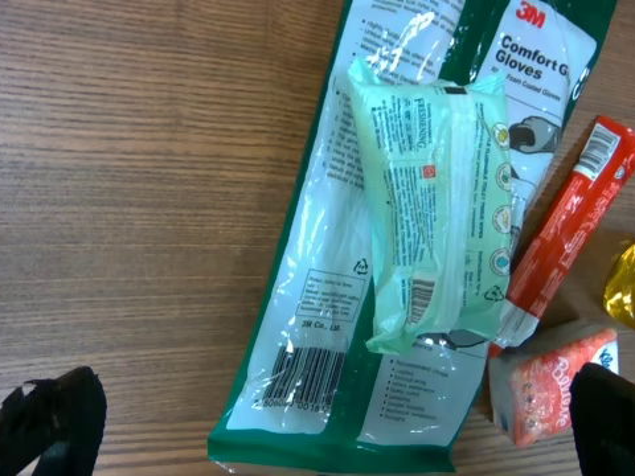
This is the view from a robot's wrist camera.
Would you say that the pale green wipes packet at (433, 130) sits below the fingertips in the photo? No
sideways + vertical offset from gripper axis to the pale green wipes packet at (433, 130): Right: 3.5cm, then up: 3.4cm
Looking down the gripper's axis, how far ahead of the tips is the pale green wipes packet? 10.9cm
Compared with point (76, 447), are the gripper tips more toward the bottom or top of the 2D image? Top
